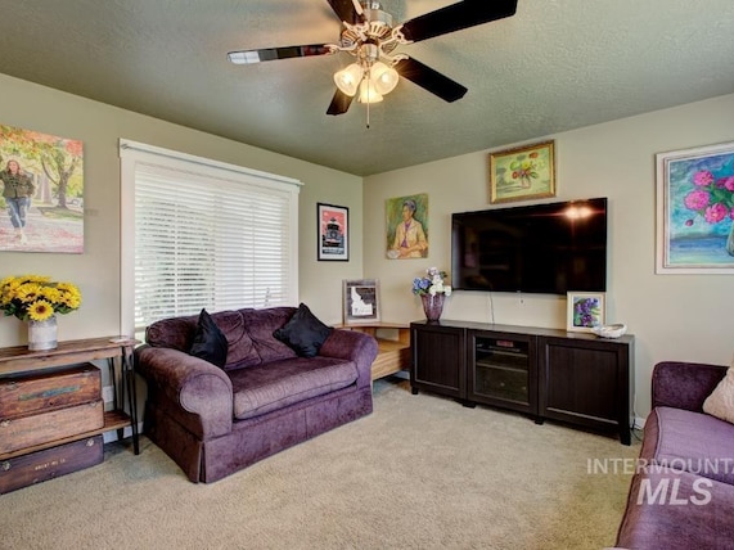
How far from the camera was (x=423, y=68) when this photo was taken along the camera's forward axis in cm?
187

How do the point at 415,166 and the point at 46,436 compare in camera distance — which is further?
the point at 415,166

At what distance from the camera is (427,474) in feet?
7.66

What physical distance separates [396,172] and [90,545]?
4116mm

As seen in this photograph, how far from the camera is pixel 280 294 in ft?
13.1

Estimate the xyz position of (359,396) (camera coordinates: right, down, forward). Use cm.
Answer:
(-7, 101, 320)

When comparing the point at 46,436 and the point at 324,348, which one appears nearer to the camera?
the point at 46,436

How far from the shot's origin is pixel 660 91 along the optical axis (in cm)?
265

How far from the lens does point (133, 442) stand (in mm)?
2684

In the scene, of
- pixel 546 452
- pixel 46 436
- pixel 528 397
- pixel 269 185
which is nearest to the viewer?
pixel 46 436

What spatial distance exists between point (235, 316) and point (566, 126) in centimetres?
324

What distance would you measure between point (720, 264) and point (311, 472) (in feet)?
10.3

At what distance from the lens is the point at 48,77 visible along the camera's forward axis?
2410mm

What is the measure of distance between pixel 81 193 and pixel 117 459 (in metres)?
1.83

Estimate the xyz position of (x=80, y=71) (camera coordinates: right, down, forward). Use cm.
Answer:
(-176, -125, 232)

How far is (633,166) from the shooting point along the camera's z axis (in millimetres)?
3094

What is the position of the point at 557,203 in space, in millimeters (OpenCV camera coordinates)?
(1647, -618, 3348)

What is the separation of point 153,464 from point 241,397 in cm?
74

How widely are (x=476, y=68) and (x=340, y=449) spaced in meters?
2.63

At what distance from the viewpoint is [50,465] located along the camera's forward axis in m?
2.24

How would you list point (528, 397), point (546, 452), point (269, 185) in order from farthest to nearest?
point (269, 185), point (528, 397), point (546, 452)

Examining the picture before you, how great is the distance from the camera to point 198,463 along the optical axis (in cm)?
221

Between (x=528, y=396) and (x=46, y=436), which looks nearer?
(x=46, y=436)
